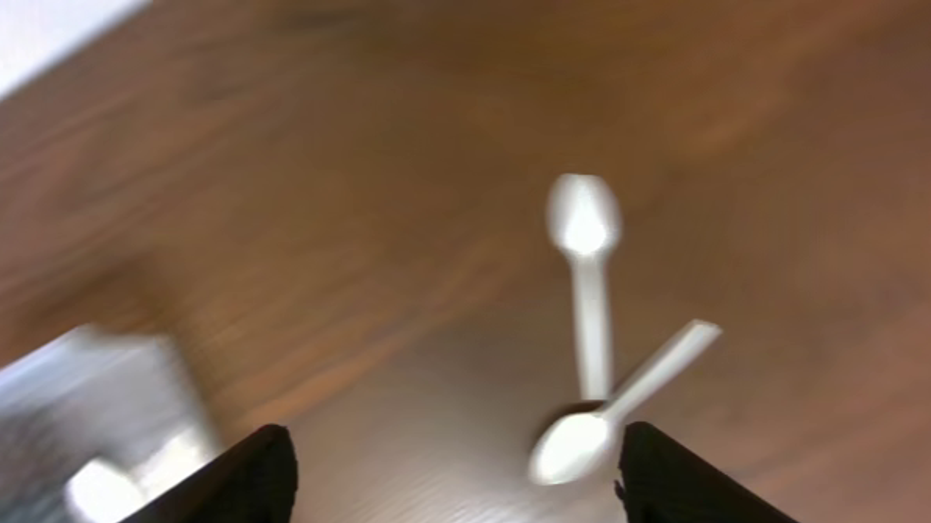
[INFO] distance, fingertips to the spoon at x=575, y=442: 30.7cm
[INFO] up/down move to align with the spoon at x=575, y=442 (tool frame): 19.5cm down
